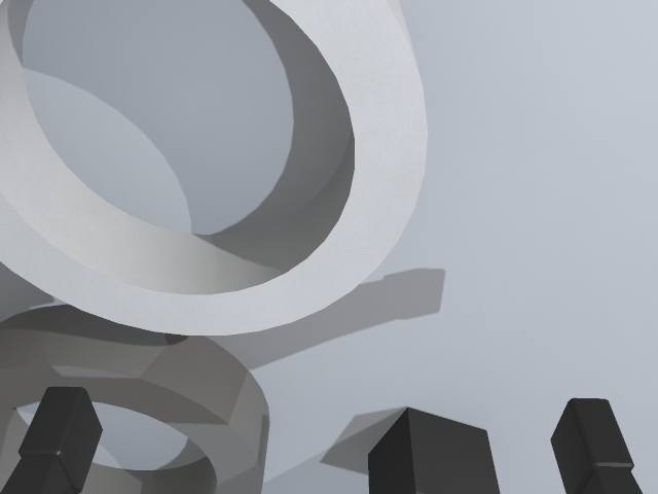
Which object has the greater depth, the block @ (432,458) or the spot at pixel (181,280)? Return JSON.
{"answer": "block @ (432,458)"}

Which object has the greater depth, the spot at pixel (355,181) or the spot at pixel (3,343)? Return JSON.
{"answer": "spot at pixel (3,343)"}

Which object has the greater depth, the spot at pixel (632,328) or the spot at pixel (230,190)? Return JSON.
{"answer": "spot at pixel (632,328)"}

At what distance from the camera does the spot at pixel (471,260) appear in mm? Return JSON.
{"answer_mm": 166}

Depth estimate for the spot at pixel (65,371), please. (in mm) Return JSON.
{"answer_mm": 163}

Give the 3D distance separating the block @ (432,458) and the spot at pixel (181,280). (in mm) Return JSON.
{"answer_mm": 104}

